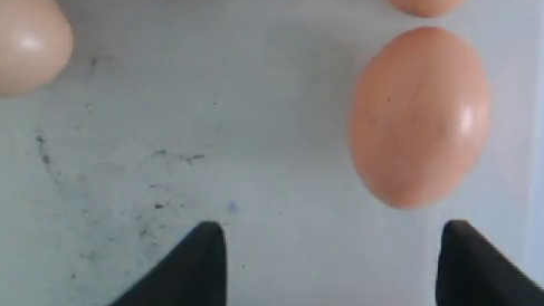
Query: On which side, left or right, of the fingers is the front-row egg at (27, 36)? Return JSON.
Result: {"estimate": "left"}
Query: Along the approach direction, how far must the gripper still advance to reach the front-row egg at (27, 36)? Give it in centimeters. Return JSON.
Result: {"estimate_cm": 5.5}
